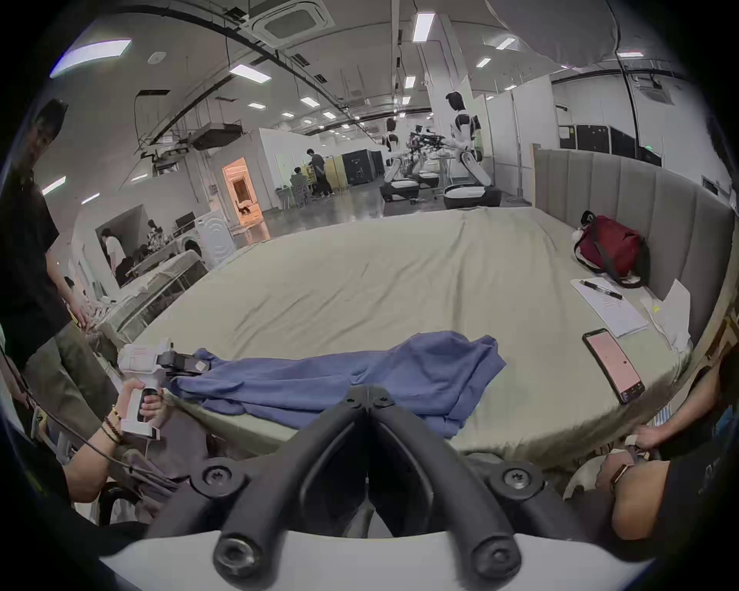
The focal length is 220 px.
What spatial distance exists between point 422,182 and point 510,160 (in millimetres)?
2040

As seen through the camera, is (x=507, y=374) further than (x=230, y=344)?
No

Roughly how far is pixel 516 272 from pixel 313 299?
545 mm

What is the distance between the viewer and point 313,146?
21.424 feet

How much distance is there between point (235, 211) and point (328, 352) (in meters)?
8.150

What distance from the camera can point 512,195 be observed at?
284.4 centimetres

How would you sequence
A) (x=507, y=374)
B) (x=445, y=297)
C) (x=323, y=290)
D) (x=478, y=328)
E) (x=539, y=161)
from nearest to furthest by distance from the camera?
(x=507, y=374) < (x=478, y=328) < (x=445, y=297) < (x=323, y=290) < (x=539, y=161)

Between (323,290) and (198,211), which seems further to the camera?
(198,211)

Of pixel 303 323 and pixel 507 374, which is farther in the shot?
pixel 303 323

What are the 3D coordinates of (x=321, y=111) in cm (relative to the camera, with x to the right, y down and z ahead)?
(-169.3, -656.6, 581.1)

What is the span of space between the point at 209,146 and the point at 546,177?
821.0 centimetres

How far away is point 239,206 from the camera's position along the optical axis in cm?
642.3

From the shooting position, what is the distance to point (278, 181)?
6.147m

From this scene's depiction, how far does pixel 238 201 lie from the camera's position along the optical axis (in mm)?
6421

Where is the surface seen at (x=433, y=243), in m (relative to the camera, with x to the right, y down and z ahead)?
(0.225, -0.184, 0.730)

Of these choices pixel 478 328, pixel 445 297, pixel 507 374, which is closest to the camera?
pixel 507 374

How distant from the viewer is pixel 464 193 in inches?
86.07

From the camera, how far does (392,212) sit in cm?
323.5

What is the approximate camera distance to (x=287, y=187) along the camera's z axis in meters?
6.142

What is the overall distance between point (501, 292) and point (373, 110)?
8495 mm

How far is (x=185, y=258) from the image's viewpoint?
1.618 metres

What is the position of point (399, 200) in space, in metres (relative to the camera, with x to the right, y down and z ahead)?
(0.530, -1.711, 3.647)

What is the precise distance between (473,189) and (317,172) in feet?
18.304
